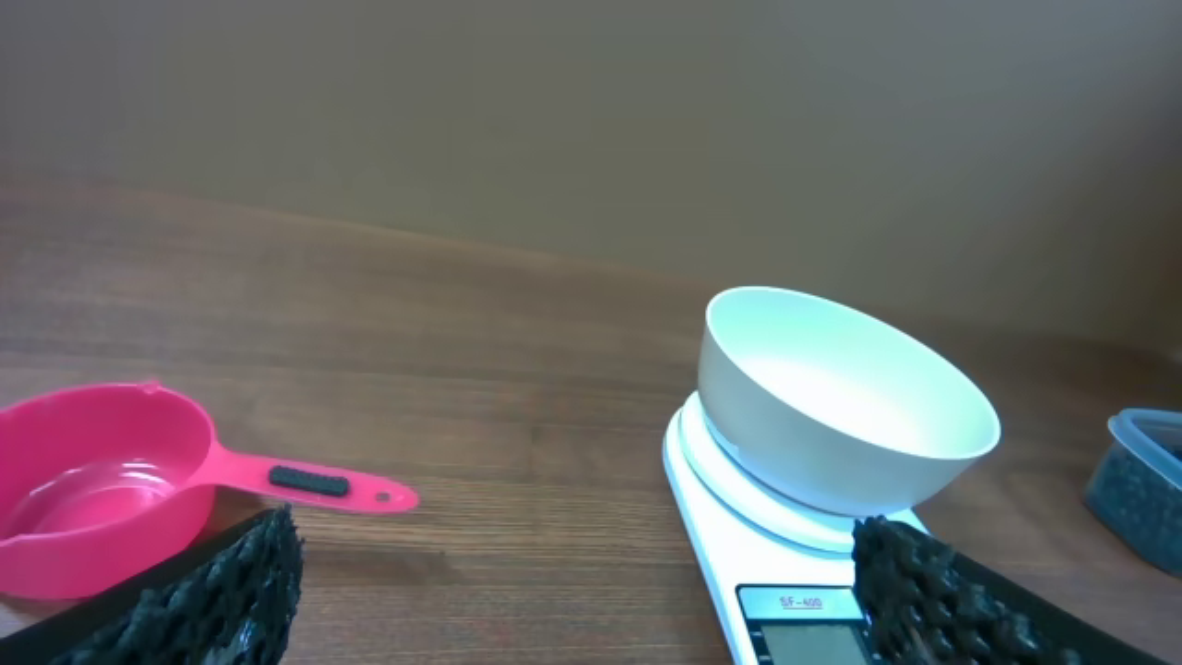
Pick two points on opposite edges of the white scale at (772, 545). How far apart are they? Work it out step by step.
Actual span: about 7.2 cm
Opposite edges: (699, 559), (824, 513)
Span in pixels = sqrt((824 - 699)^2 + (559 - 513)^2) = 133 px
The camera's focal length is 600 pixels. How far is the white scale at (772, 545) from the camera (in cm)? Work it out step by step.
Depth = focal length * actual span / span in pixels = 600 * 7.2 / 133 = 32.5 cm
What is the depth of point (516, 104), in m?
0.553
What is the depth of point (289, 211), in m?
0.565
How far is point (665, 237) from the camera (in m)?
0.647
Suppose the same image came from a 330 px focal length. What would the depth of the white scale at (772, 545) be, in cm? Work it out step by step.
Depth = focal length * actual span / span in pixels = 330 * 7.2 / 133 = 17.9 cm
